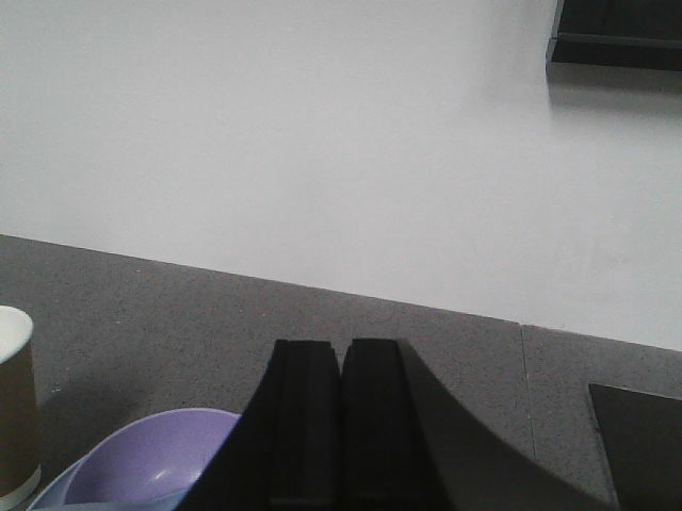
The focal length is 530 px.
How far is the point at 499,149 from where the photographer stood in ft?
1.90

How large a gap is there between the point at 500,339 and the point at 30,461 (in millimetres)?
477

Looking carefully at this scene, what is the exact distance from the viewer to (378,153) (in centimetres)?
61.6

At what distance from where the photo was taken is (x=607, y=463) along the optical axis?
0.46 m

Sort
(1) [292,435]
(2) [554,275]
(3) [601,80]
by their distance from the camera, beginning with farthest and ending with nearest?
1. (2) [554,275]
2. (3) [601,80]
3. (1) [292,435]

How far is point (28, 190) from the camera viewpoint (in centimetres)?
76.6

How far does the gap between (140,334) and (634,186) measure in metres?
0.56

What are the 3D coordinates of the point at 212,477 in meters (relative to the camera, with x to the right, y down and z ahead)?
(-0.017, 0.032, 0.072)

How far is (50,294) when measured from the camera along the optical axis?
662 mm

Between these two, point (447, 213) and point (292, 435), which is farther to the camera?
point (447, 213)

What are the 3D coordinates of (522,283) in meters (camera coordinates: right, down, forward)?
(0.219, 0.053, 0.634)

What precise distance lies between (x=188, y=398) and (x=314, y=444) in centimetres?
45.9

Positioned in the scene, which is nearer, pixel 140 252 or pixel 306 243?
pixel 306 243

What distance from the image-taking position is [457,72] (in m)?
0.56

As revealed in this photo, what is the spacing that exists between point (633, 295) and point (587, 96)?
0.23 m

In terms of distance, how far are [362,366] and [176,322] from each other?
555 millimetres

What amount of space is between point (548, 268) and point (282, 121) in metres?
0.36

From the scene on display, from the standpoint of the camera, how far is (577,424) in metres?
0.50

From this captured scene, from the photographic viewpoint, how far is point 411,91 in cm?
57.9

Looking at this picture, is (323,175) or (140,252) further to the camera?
(140,252)

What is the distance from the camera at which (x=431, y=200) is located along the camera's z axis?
2.040 feet

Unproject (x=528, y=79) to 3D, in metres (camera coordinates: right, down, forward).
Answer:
(0.194, -0.166, 0.546)

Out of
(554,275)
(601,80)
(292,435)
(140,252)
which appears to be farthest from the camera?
(140,252)
